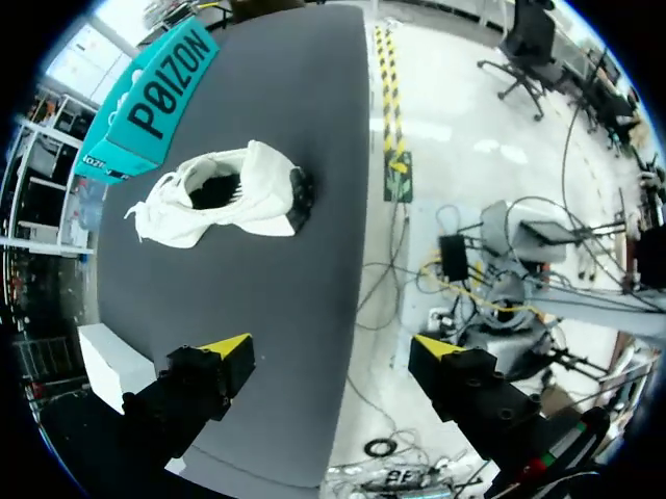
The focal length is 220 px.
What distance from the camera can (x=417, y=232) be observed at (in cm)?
88.4

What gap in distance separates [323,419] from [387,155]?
110.9cm

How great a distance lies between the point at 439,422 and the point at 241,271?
135.7 centimetres

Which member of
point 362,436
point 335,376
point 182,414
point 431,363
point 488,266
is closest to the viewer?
point 182,414

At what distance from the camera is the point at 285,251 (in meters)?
0.27

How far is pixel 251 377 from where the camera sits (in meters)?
0.27

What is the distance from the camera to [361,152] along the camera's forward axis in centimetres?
27.1

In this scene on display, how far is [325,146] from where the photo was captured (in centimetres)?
27.7

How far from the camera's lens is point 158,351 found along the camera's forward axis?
0.29 metres

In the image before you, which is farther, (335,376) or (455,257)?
(455,257)

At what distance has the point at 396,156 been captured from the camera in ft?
3.32

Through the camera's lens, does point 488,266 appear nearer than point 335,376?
No

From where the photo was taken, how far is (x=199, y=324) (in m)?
0.28

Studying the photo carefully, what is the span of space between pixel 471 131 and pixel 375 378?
1.49m

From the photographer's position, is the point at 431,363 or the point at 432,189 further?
the point at 432,189

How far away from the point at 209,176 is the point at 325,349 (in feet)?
0.86

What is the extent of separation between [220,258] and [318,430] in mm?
296

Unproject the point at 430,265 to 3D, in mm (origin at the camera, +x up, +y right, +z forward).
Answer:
(-44, 406, 863)

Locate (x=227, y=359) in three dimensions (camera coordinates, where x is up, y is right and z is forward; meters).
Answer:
(-0.041, -0.042, 0.072)

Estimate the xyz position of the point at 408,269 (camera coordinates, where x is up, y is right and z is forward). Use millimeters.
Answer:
(-60, 310, 876)

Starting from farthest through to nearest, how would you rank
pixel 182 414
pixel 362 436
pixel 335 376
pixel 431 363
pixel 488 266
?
1. pixel 362 436
2. pixel 488 266
3. pixel 335 376
4. pixel 431 363
5. pixel 182 414

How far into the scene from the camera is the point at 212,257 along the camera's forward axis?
28.6cm

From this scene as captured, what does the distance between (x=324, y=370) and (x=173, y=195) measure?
10.99 inches
